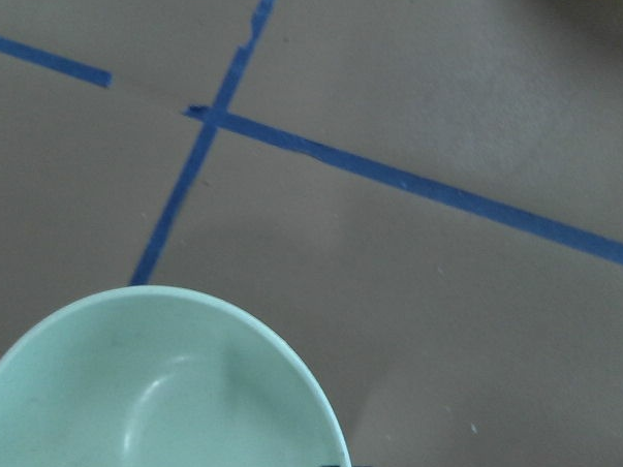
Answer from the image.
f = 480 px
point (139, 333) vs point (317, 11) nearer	point (139, 333)
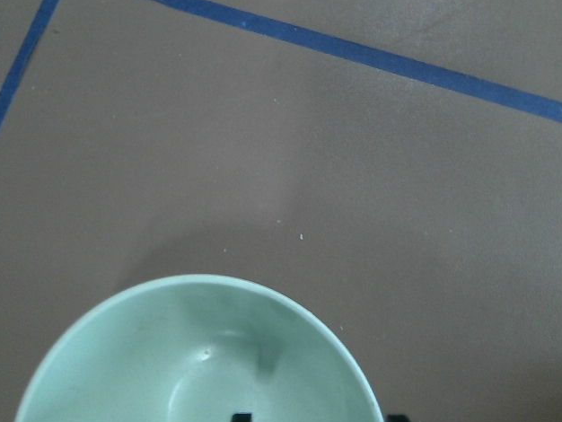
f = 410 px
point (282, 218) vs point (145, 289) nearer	point (145, 289)
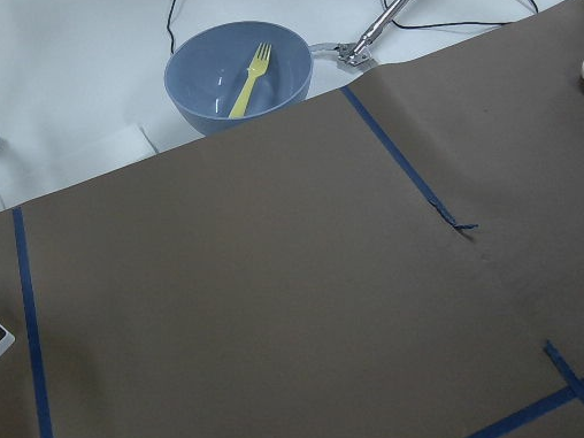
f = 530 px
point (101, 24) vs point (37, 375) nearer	point (37, 375)
